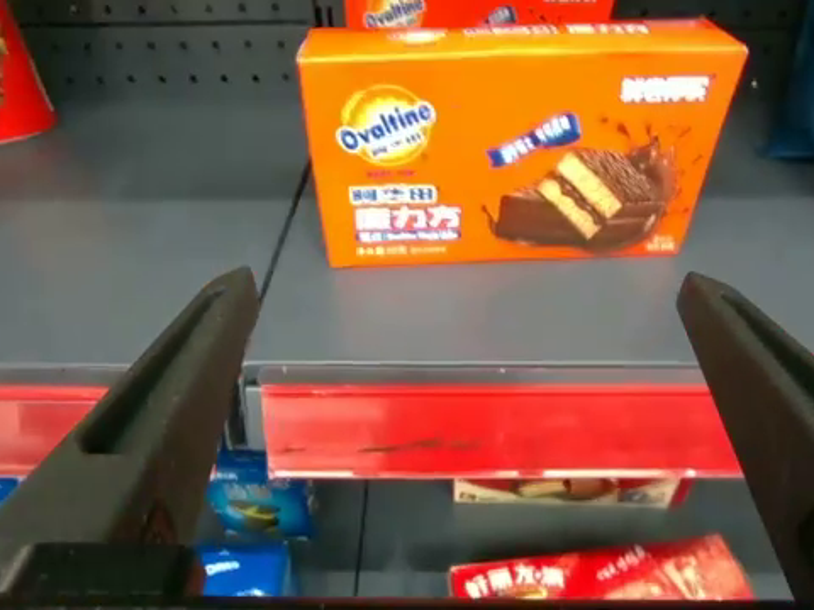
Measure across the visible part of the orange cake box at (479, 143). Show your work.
Actual size ≈ 17.4 cm
Edges: (311, 148), (716, 138)
Size in pixels = √((716 - 311)² + (148 - 138)²) = 405 px
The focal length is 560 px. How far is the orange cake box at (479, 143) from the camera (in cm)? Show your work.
Depth = focal length · actual size / size in pixels = 560 · 17.4 / 405 = 24.1 cm
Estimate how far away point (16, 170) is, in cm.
36.2
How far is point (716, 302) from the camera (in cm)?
10.9
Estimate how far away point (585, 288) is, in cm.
26.3
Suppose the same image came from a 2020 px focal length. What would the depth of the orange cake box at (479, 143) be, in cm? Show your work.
Depth = focal length · actual size / size in pixels = 2020 · 17.4 / 405 = 86.8 cm
